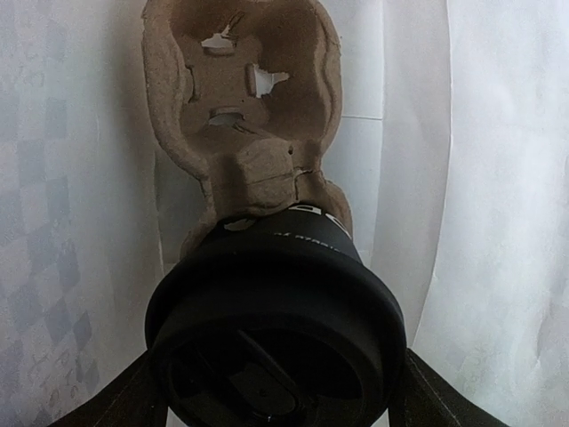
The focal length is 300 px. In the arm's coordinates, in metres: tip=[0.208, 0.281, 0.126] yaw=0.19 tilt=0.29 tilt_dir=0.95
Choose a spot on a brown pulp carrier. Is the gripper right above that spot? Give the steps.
Brown pulp carrier: pixel (239, 108)
Going straight down, the gripper lands at: (277, 368)
Offset right in the picture ≈ -0.001 m
Offset up in the picture ≈ 0.091 m
Picture right, in the arm's axes = (cos(yaw), sin(yaw)) = (cos(0.19), sin(0.19)) = (0.982, 0.189)
Picture up, in the arm's axes = (-sin(yaw), cos(yaw)) = (-0.189, 0.982)
Move = offset right · picture right + offset up · picture up = -0.001 · (0.982, 0.189) + 0.091 · (-0.189, 0.982) = (-0.018, 0.089) m
Goal = tip + move = (0.208, 0.281) + (-0.018, 0.089) = (0.190, 0.370) m
Distance to move = √((-0.018)² + 0.089²) = 0.091 m
Lined up (within 0.02 m)? 0.091 ≥ 0.02, so no
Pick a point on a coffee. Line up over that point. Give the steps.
Coffee: pixel (276, 328)
Going straight down, the gripper lands at: (277, 368)
Offset right in the picture ≈ -0.004 m
Offset up in the picture ≈ 0.032 m
Picture right, in the arm's axes = (cos(yaw), sin(yaw)) = (cos(0.19), sin(0.19)) = (0.982, 0.189)
Picture up, in the arm's axes = (-sin(yaw), cos(yaw)) = (-0.189, 0.982)
Move = offset right · picture right + offset up · picture up = -0.004 · (0.982, 0.189) + 0.032 · (-0.189, 0.982) = (-0.010, 0.031) m
Goal = tip + move = (0.208, 0.281) + (-0.010, 0.031) = (0.198, 0.312) m
Distance to move = √((-0.010)² + 0.031²) = 0.033 m
Already lined up (within 0.02 m)? 0.033 ≥ 0.02, so no
